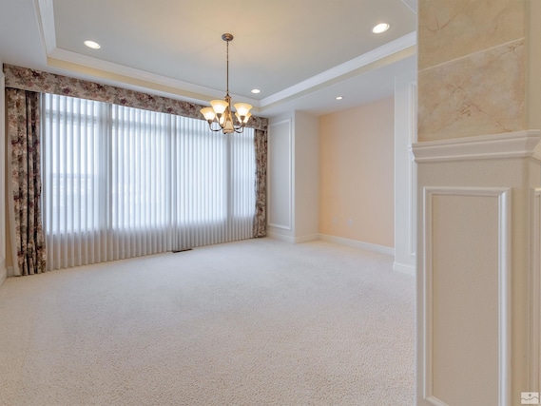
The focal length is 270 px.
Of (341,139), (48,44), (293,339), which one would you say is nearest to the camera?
(293,339)

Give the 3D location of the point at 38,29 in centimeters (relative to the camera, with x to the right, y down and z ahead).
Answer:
(-209, -156, 235)

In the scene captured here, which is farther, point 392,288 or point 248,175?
point 248,175

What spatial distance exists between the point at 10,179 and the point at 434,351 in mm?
4289

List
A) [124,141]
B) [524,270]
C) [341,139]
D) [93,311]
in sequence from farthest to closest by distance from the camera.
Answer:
[341,139] > [124,141] > [93,311] > [524,270]

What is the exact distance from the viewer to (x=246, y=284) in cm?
291

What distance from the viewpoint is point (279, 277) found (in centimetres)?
316

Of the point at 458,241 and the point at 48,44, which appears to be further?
the point at 48,44

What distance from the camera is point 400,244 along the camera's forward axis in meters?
3.46

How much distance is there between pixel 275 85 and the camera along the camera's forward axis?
419 cm

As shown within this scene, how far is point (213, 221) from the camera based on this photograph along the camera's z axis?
4893mm

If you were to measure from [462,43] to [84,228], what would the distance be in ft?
14.0

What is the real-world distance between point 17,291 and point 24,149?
5.37 ft

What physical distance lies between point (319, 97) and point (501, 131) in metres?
3.58

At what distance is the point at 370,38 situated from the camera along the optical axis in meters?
2.88

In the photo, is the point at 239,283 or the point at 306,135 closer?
the point at 239,283

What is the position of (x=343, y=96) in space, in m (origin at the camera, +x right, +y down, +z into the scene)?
(1.14, -1.66, 4.14)

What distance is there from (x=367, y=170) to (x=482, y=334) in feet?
12.8

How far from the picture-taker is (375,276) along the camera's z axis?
10.6 ft

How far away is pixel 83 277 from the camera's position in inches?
122

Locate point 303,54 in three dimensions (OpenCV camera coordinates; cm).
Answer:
(40, -179, 321)

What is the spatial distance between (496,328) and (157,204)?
13.8ft

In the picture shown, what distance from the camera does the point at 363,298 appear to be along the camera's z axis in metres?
2.58
